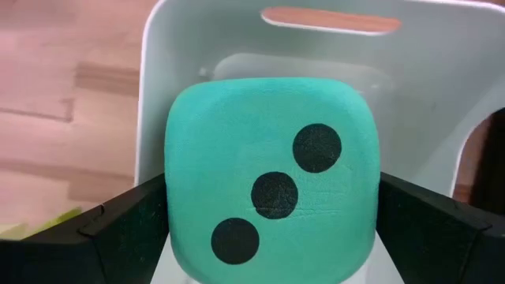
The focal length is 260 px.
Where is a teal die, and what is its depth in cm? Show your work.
Location: (272, 165)
Endpoints: (166, 181), (378, 181)
Apparent size = 378 - 166 = 212 px
True size ~ 7.5 cm
Distance from the camera = focal length * true size / apparent size = 260 * 7.5 / 212 = 9.2 cm
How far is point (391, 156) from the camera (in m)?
0.179
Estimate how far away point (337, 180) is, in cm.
9.0
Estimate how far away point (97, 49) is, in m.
0.178
